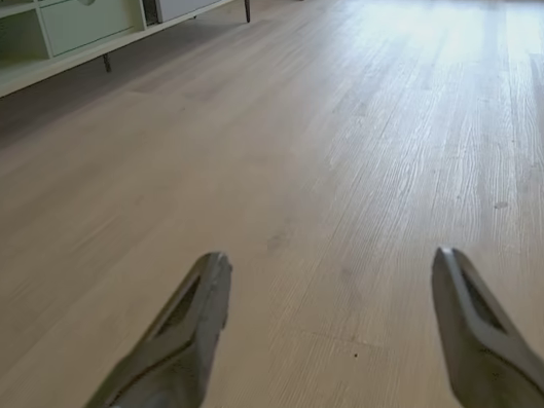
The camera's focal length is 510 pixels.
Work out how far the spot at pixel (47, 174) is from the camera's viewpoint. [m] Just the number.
1.31

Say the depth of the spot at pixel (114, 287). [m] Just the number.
0.93

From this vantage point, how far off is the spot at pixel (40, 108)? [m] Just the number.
1.71

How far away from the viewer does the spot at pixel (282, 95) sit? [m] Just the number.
1.70

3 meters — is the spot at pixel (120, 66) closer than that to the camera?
Yes

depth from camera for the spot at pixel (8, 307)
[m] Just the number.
0.90

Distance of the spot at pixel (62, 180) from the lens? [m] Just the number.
1.28

